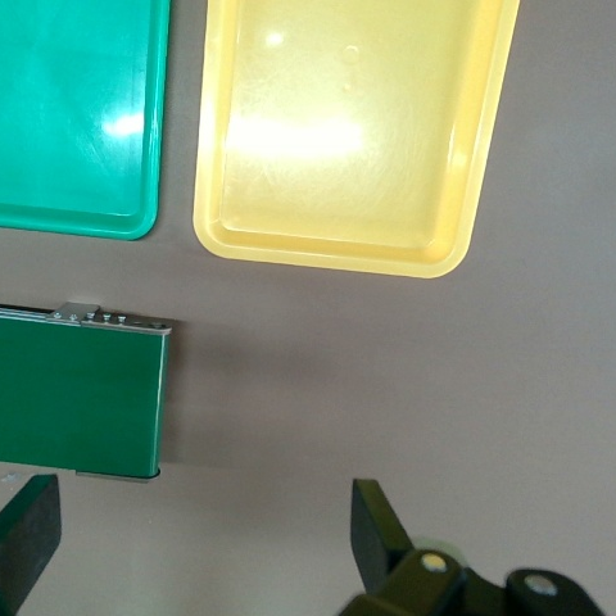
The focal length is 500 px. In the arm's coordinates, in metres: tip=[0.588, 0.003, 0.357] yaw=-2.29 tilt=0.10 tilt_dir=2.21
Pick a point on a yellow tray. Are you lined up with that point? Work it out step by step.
Yellow tray: at (349, 109)
Where the gripper would land: (236, 293)
Error right in the image ≈ 0.110 m
Error up in the image ≈ 0.178 m
Image right, in the arm's axes = (cos(yaw), sin(yaw)) = (cos(-2.29), sin(-2.29)) = (-0.659, -0.752)
Image up, in the arm's axes = (-sin(yaw), cos(yaw)) = (0.752, -0.659)
Move = error right × image right + error up × image up = 0.110 × (-0.659, -0.752) + 0.178 × (0.752, -0.659) = (0.061, -0.200) m
Target = tip + move = (0.588, 0.003) + (0.061, -0.200) = (0.649, -0.197) m
Length of the move = √(0.061² + (-0.200)²) = 0.209 m
Lined up (within 0.02 m)? 0.209 ≥ 0.02, so no
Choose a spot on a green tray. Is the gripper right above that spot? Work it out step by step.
Green tray: at (27, 102)
Where the gripper would land: (236, 293)
Error right in the image ≈ -0.199 m
Error up in the image ≈ 0.189 m
Image right, in the arm's axes = (cos(yaw), sin(yaw)) = (cos(-2.29), sin(-2.29)) = (-0.659, -0.752)
Image up, in the arm's axes = (-sin(yaw), cos(yaw)) = (0.752, -0.659)
Move = error right × image right + error up × image up = -0.199 × (-0.659, -0.752) + 0.189 × (0.752, -0.659) = (0.273, 0.025) m
Target = tip + move = (0.588, 0.003) + (0.273, 0.025) = (0.861, 0.028) m
Length of the move = √(0.273² + 0.025²) = 0.274 m
Lined up (within 0.02 m)? 0.274 ≥ 0.02, so no
